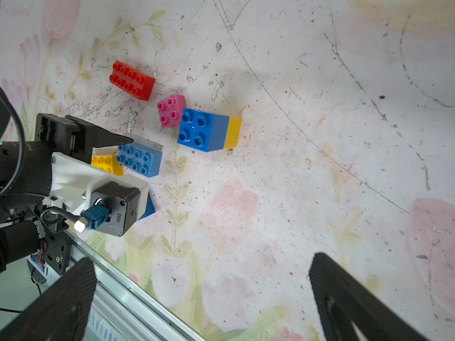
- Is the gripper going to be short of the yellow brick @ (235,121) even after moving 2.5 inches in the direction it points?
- yep
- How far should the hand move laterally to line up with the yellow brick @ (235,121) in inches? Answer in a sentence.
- The arm's lateral step to align the jaws with the yellow brick @ (235,121) is 1.4 inches to the right.
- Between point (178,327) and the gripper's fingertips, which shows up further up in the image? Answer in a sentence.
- In the image, the gripper's fingertips appear further up.
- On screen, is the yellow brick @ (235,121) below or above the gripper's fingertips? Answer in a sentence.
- In the shot, the yellow brick @ (235,121) is above the gripper's fingertips.
